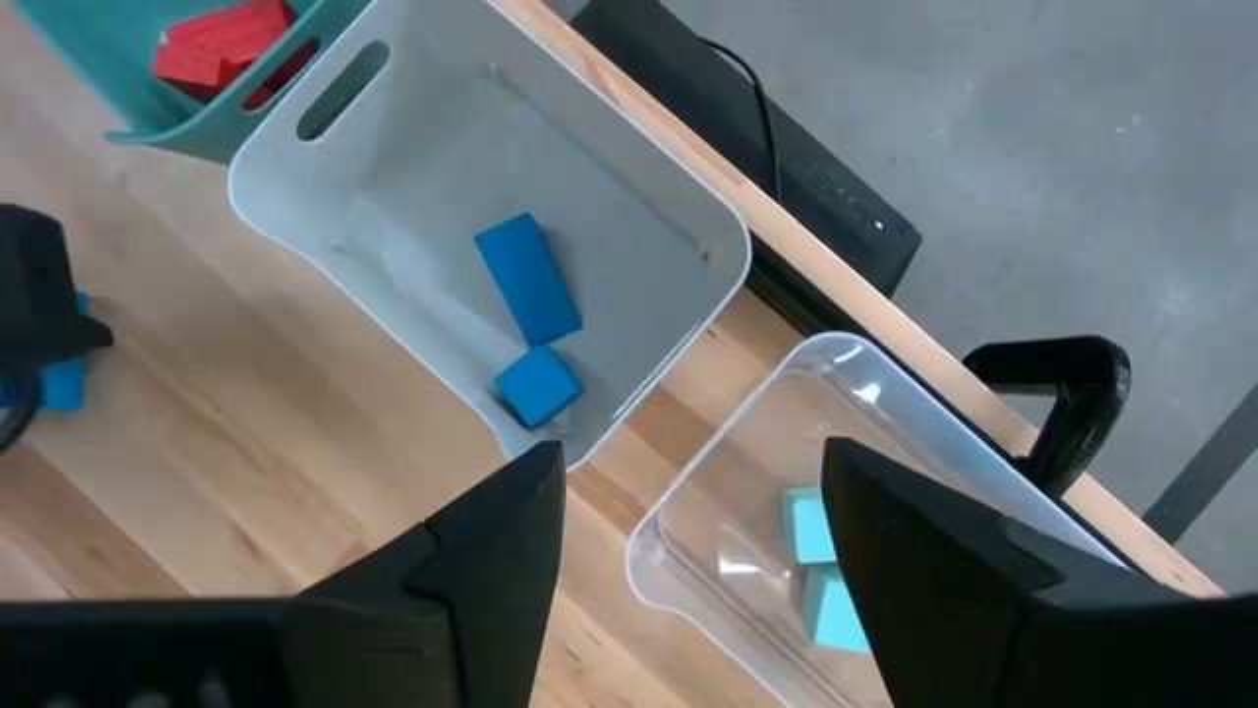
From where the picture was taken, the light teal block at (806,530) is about twelve inches away.
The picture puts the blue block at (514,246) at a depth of twelve inches.
